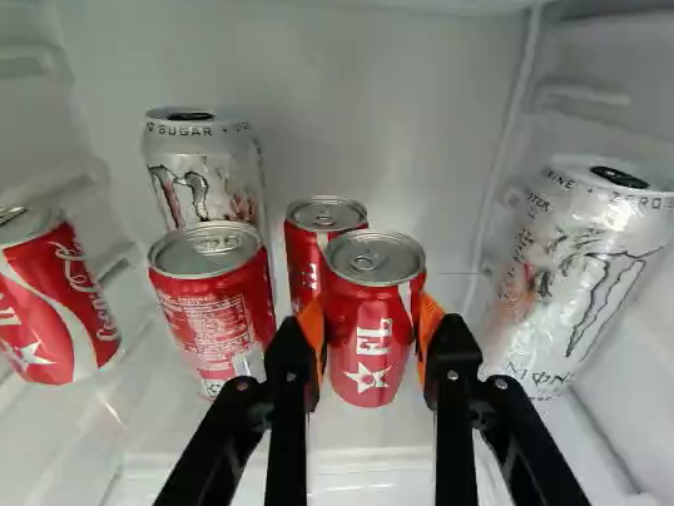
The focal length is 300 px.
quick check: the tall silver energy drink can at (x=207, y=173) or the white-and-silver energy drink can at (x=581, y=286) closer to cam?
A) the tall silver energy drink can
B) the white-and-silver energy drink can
B)
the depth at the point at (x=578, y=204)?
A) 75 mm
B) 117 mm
B)
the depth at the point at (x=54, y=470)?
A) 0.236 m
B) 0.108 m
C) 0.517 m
A)
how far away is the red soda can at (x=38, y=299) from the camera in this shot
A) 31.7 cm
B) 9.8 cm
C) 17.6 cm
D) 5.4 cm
C)
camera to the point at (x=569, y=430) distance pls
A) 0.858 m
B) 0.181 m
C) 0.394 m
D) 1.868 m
B)
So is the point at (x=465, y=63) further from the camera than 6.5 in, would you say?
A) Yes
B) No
A)
